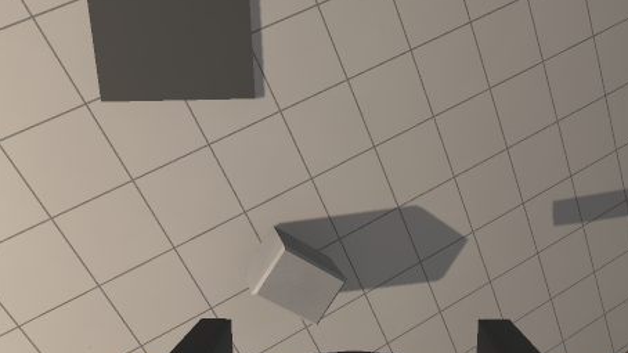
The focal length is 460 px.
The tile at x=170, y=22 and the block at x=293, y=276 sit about 12 cm from each other.
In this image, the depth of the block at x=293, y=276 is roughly 21 cm.
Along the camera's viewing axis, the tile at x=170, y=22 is 21 cm out.
